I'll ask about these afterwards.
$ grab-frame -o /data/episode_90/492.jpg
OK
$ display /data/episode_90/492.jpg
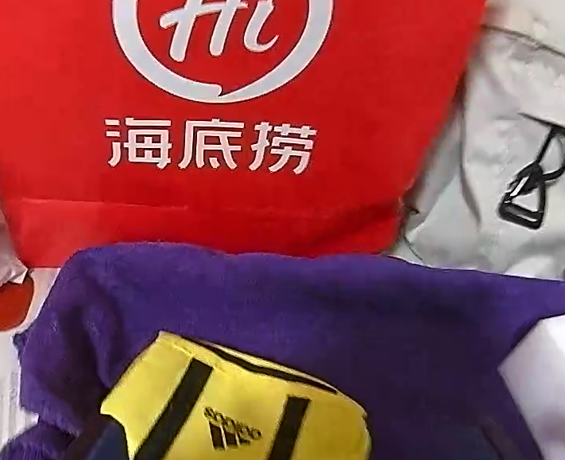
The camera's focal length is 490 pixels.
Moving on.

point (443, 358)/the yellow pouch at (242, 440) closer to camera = the yellow pouch at (242, 440)
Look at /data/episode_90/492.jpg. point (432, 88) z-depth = 22 cm
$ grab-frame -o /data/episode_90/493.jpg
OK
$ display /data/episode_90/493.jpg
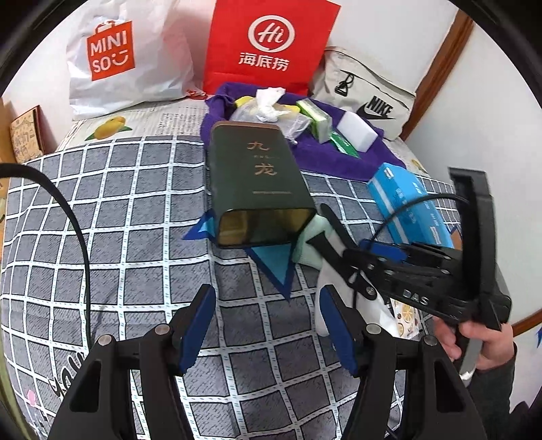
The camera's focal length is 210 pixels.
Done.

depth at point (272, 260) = 20 cm
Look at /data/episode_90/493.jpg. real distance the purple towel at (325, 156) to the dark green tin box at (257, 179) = 15 cm
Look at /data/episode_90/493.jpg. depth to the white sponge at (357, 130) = 34 cm
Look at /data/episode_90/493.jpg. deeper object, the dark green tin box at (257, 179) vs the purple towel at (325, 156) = the purple towel
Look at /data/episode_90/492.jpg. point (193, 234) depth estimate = 26 cm
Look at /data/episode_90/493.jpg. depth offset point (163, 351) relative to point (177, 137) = -17 cm
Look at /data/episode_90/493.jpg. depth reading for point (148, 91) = 25 cm
